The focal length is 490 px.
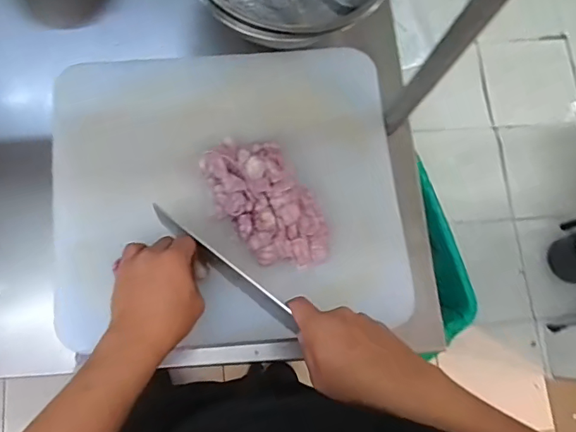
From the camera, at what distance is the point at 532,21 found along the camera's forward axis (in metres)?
1.84

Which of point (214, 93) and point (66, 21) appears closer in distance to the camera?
point (214, 93)

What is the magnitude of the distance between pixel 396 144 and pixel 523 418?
108.9 cm

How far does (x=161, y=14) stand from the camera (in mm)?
725

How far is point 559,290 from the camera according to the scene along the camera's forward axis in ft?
4.85

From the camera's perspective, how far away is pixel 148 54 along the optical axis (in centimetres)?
73.7

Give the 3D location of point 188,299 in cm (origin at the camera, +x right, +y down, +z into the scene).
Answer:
(-9.1, 7.5, 42.8)

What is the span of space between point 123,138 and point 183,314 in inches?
9.07

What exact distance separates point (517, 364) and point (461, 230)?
39.7cm

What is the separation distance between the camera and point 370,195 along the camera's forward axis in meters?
0.58

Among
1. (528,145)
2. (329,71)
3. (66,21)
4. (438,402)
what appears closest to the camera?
(438,402)

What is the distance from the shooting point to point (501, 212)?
1530 mm

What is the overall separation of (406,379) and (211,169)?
0.998ft

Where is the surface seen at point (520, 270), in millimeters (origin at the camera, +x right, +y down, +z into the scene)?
(650, 159, 1496)

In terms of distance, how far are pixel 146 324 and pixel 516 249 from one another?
135.0 centimetres

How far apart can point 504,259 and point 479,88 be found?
20.81 inches

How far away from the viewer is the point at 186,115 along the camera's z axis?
556 mm

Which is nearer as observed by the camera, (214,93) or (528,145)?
(214,93)

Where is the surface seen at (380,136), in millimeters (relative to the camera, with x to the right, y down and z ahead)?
(105, -94, 601)

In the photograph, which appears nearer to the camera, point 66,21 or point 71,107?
point 71,107

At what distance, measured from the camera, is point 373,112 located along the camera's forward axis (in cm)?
60.5

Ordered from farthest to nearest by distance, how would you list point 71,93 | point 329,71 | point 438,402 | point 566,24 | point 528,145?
point 566,24 > point 528,145 > point 329,71 > point 71,93 > point 438,402

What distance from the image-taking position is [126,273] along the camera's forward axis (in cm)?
42.4
